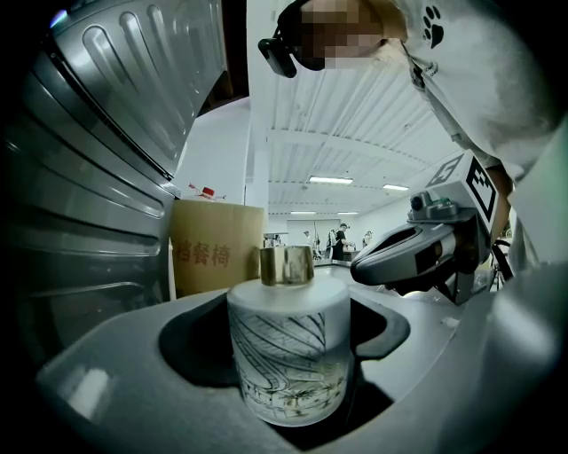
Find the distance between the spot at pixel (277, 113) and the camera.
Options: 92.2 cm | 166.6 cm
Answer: 166.6 cm
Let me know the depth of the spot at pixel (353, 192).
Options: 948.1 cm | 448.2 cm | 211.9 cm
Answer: 448.2 cm
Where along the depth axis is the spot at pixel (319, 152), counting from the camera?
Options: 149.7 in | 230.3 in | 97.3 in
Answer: 97.3 in
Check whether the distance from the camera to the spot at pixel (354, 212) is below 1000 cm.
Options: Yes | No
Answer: Yes
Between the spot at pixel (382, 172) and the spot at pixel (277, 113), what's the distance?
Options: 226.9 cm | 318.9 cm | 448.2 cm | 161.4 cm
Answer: 318.9 cm
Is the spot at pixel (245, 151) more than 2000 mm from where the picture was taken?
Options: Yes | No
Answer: No
